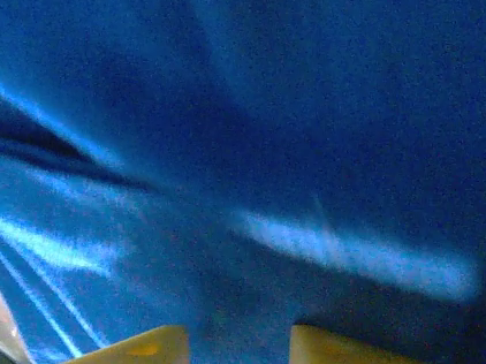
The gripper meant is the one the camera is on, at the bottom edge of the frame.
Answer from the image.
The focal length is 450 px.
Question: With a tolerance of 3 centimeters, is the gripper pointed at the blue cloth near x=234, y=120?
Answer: No.

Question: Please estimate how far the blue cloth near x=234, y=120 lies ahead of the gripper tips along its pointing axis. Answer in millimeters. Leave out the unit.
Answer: 13

